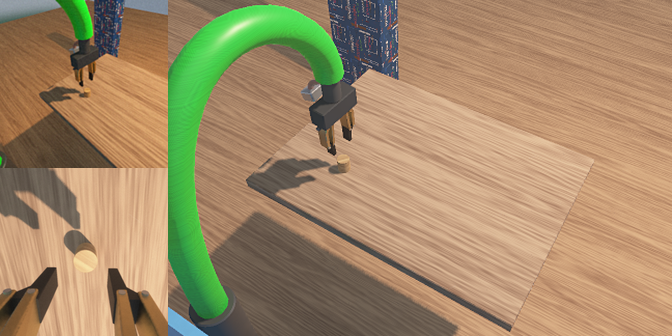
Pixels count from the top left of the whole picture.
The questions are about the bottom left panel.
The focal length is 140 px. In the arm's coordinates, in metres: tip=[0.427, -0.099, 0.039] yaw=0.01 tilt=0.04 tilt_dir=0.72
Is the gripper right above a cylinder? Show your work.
Cylinder: at (85, 258)
Spot straight below the gripper: (84, 259)
Error right in the image ≈ 0.001 m
Error up in the image ≈ 0.002 m
Image right, in the arm's axes = (cos(yaw), sin(yaw)) = (cos(0.01), sin(0.01)) = (1.000, 0.010)
Image up, in the arm's axes = (-sin(yaw), cos(yaw)) = (-0.010, 1.000)
Move = error right * image right + error up * image up = 0.001 * (1.000, 0.010) + 0.002 * (-0.010, 1.000) = (0.001, 0.002) m
New position = tip + move = (0.427, -0.099) + (0.001, 0.002) = (0.428, -0.097) m
Distance to move = sqrt(0.001^2 + 0.002^2) = 0.002 m
Lined up (within 0.02 m)? 0.002 < 0.02, so yes
